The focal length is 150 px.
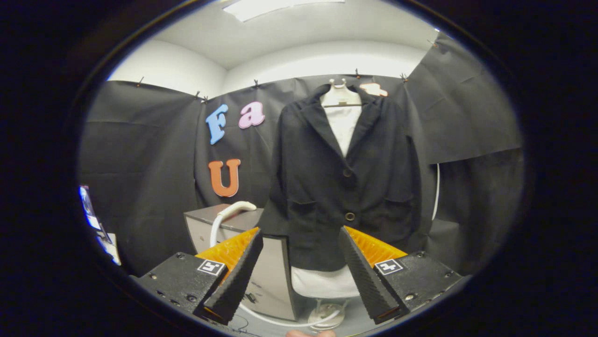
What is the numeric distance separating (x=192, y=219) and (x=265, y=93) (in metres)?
1.067

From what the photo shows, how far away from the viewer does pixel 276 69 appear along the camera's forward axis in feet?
3.999

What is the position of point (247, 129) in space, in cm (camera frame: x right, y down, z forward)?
(-39.7, -33.5, 99.3)

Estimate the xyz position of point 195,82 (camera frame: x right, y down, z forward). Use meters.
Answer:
(-1.176, -1.096, 1.013)

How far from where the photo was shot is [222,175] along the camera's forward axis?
100.6cm

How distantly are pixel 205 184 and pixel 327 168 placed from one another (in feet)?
3.421

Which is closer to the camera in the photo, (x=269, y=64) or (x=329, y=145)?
(x=329, y=145)

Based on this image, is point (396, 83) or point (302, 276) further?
point (396, 83)

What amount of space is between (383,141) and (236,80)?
182.3cm

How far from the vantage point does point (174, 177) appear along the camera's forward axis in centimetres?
82.7

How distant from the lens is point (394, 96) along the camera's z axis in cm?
82.8

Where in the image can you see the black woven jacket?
(345,187)

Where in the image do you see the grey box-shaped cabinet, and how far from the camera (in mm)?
(233, 229), 455 mm

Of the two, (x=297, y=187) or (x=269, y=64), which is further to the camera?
(x=269, y=64)

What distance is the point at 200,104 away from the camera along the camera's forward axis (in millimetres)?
1068

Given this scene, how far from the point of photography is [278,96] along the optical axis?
968 mm

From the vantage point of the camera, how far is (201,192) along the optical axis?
998 mm

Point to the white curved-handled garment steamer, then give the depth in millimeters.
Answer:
(236,209), 628 millimeters

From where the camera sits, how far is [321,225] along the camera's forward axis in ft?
1.204

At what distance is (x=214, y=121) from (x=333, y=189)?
119.1cm
